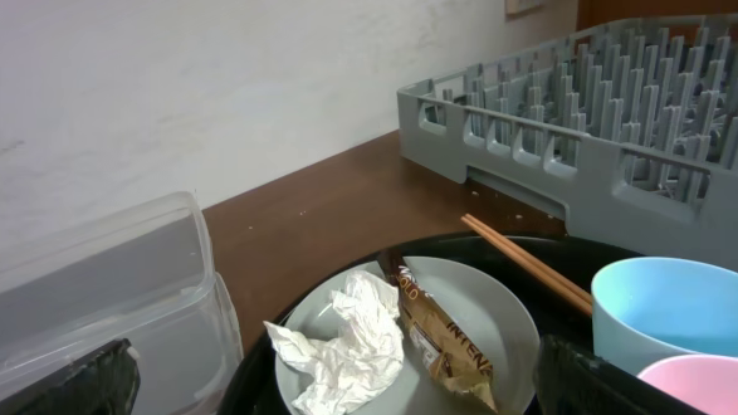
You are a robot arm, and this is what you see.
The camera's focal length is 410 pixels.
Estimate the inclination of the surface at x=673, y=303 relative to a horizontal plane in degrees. 67 deg.
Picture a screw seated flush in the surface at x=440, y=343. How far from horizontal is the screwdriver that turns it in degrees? 43 deg.
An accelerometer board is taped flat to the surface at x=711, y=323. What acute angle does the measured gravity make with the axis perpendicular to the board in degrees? 71 deg.
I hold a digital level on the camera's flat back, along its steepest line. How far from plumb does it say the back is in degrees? 29 deg.
